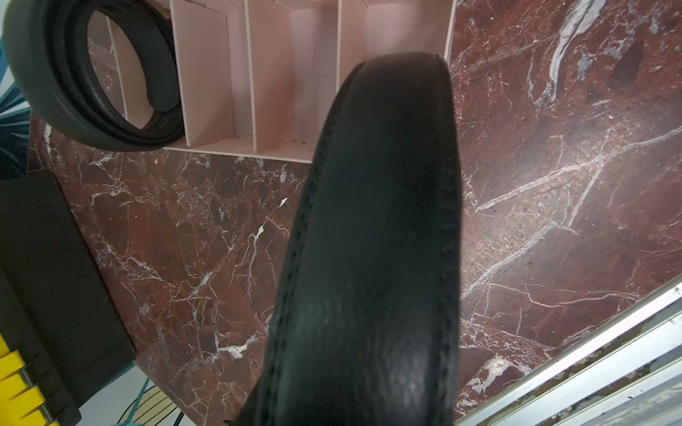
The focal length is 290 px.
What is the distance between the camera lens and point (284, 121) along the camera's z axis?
0.277 metres

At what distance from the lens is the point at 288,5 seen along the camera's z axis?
0.795 feet

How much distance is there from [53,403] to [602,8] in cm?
72.1

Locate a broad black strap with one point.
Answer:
[376, 228]

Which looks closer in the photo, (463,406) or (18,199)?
(463,406)

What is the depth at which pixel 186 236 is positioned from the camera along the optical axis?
40.0 centimetres

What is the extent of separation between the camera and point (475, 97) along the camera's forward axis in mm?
231

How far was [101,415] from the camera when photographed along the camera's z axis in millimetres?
552

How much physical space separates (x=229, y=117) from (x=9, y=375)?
0.426m

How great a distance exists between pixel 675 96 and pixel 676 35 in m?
0.037

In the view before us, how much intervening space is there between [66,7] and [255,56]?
11.9 centimetres

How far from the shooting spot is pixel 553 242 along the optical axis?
9.72 inches

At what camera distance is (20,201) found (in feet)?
1.369

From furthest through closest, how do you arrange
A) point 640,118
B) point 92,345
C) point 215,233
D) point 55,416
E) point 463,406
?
1. point 92,345
2. point 55,416
3. point 215,233
4. point 463,406
5. point 640,118

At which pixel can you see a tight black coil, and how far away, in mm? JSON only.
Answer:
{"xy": [42, 72], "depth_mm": 175}

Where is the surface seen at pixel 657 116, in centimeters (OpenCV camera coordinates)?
(22.2, -6.4, 19.7)

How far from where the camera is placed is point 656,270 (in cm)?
22.8

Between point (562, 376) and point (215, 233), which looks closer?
point (562, 376)

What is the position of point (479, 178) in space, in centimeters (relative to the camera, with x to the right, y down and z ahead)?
(12.1, -2.9, 25.0)
